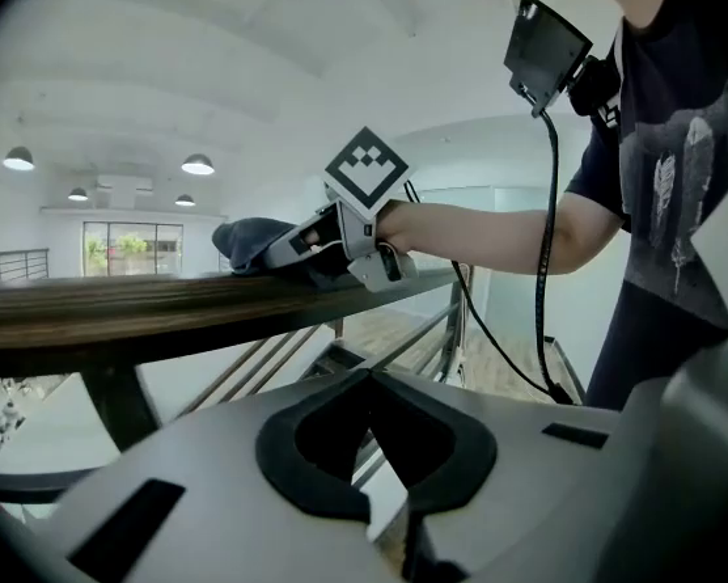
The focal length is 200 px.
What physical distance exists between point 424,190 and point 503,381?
3.166 m

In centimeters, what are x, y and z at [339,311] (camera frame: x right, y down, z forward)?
(-3.8, 3.1, 30.7)

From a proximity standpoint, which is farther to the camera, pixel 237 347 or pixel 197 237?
pixel 197 237

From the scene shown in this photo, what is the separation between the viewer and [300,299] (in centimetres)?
23.9

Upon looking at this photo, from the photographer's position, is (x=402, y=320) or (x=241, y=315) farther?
(x=402, y=320)

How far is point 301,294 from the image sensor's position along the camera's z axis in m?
0.242

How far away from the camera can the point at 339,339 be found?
2342 mm

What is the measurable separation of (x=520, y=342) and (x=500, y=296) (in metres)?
0.722

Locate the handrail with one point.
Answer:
[105,311]

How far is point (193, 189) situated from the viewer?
4.240 metres

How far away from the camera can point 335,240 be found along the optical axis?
19.6 centimetres

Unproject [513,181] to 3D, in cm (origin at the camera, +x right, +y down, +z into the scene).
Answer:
(226.3, -162.3, 226.8)

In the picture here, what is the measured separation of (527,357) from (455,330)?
1609 mm

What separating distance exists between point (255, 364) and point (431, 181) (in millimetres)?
3726

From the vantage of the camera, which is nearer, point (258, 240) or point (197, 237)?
point (258, 240)

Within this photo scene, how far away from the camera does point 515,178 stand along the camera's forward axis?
7.364ft

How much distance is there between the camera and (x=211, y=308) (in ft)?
0.539

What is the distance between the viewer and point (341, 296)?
0.974 ft
